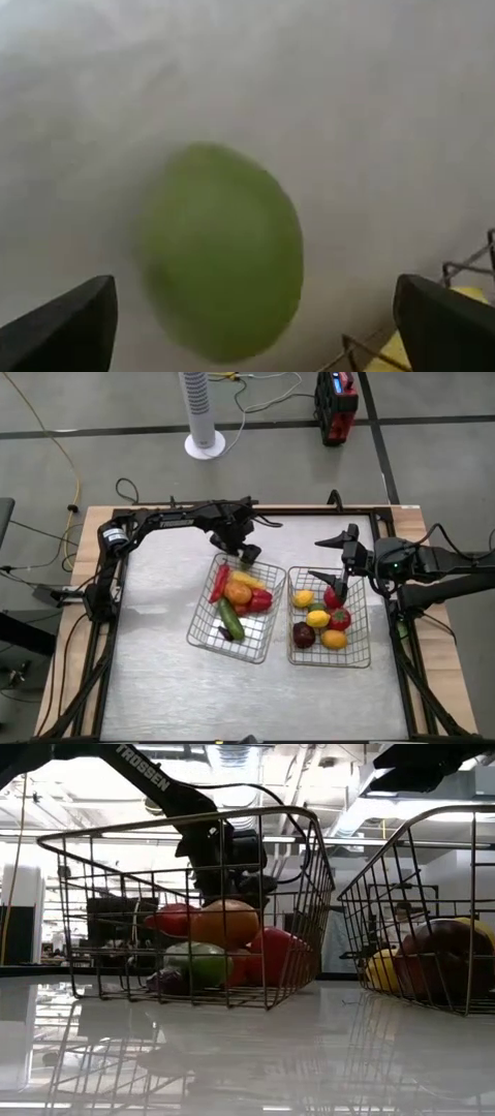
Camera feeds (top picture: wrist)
Need the left-right offset of the green lime at <221, 250> wrt the fingertips. I need it in millimeters. Format: JSON Count right as positive. Answer: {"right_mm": -8}
Along the approach direction, how far must the gripper still advance to reach the green lime at <221, 250> in millimeters? Format: JSON Answer: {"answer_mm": 20}
Estimate the vertical offset, in the end effector's frame, from the end-effector axis to the green lime at <221, 250>. I need it in millimeters. Format: JSON Use signs: + is up. Answer: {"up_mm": 4}
